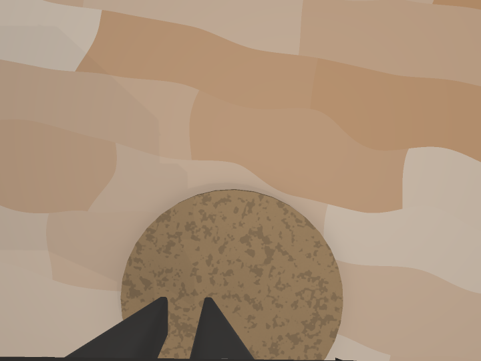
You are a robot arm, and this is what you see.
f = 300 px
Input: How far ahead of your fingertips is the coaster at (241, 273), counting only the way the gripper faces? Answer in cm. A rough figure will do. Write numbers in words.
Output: one centimetre
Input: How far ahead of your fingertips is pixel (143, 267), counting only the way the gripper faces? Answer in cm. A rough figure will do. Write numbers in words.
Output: one centimetre
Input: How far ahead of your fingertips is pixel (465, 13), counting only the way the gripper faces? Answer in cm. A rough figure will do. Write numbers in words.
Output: two centimetres
